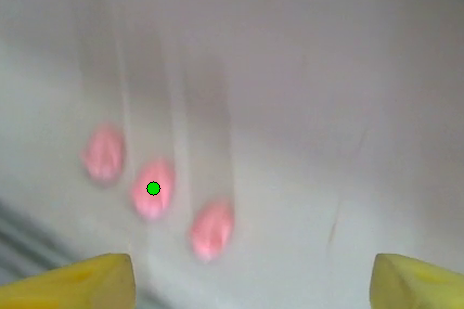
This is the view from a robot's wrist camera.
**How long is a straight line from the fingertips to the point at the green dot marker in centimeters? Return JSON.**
{"answer_cm": 27.0}

